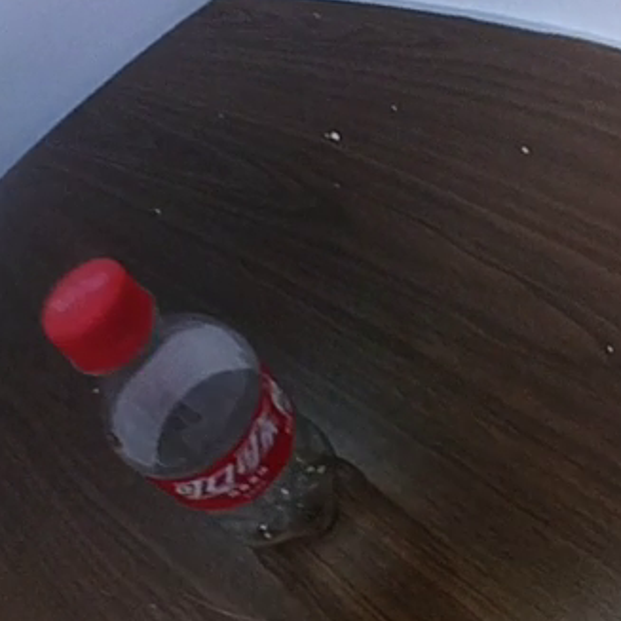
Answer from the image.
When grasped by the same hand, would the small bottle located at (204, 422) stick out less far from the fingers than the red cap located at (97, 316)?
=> No
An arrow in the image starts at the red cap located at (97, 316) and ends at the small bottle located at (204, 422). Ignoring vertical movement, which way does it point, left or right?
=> Right
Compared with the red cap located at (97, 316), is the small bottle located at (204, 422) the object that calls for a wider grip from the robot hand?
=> Yes
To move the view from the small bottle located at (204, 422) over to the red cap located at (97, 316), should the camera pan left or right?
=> Left
